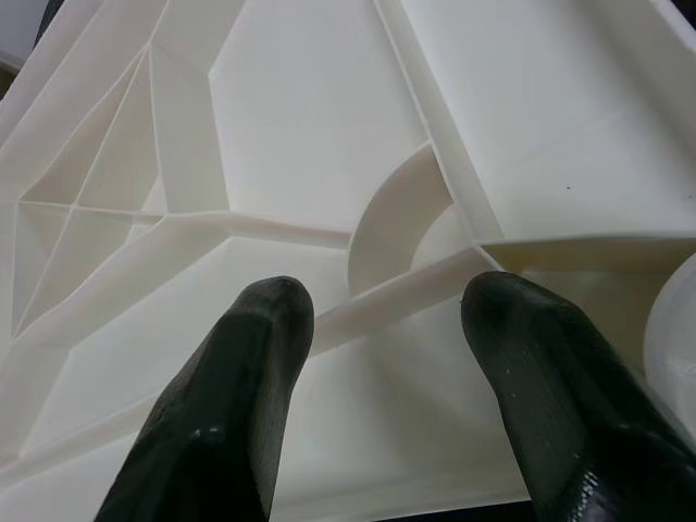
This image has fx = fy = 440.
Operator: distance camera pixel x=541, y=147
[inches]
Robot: Pixel x=541, y=147 sits about 4.7 in away.
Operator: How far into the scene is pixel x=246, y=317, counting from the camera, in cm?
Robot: Pixel x=246, y=317 sits about 7.4 cm away.
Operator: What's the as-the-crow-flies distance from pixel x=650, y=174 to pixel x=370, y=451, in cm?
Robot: It's about 10.1 cm.
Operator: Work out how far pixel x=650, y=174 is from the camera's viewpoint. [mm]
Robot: Roughly 103 mm.
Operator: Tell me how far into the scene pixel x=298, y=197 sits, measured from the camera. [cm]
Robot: I'd estimate 16.4 cm.
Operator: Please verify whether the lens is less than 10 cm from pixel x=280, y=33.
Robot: no
